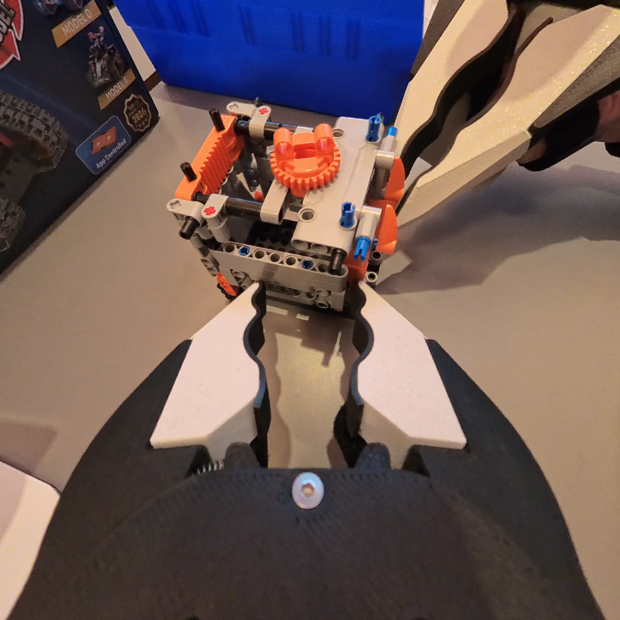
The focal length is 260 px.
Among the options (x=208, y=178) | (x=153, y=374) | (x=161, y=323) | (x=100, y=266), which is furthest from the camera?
(x=100, y=266)

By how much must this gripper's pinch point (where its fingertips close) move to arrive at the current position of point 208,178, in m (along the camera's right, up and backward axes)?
(-0.048, 0.046, 0.030)

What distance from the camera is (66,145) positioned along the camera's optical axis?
0.217 m

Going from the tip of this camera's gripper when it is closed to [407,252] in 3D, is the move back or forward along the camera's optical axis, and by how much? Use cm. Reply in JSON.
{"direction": "forward", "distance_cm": 5.5}

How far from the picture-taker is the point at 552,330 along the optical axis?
0.585 feet

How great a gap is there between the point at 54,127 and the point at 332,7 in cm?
23.1

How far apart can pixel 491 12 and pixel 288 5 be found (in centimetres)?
16.2

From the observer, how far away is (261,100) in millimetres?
280

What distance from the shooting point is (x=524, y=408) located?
0.531 ft

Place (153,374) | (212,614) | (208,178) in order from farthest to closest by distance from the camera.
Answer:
(208,178)
(153,374)
(212,614)

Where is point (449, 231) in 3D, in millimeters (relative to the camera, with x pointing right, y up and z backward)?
(114, 64, -212)

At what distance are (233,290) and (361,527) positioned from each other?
5.86 inches

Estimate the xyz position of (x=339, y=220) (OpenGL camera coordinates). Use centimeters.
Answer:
(1.2, 3.5, -10.2)

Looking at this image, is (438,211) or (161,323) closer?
(161,323)

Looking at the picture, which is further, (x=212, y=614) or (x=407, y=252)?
(x=407, y=252)

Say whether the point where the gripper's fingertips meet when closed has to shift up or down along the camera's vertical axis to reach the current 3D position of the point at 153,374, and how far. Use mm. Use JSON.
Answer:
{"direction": "down", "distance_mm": 35}

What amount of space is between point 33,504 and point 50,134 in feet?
0.857

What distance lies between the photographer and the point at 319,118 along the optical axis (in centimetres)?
26.9

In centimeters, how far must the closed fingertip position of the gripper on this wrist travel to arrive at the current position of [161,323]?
12.2

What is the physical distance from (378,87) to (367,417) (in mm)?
278

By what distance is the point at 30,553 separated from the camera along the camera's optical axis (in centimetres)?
14.5

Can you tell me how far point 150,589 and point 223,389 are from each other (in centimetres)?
4.0

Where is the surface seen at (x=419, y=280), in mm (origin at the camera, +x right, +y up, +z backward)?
(83, 23, -197)

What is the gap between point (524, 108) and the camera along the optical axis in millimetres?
105

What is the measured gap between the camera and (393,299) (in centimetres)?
19.3

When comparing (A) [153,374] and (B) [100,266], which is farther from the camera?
(B) [100,266]

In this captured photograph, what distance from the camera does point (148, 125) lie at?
272 millimetres
